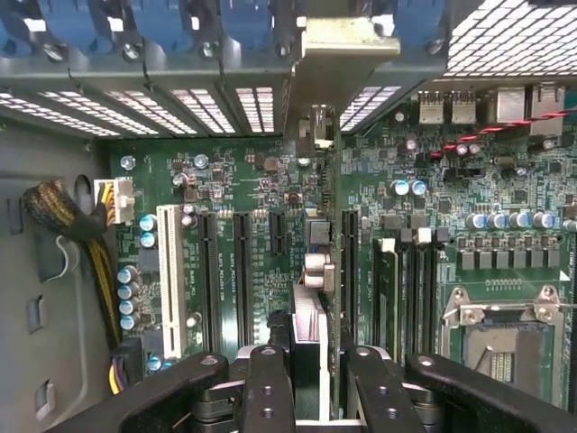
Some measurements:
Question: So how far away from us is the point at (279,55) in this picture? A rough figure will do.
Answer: ~10 cm.

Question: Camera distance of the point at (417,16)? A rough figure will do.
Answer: ~8 cm.

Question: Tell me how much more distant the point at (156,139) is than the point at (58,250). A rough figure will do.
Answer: ~4 cm.

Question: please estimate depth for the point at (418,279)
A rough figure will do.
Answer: ~21 cm.

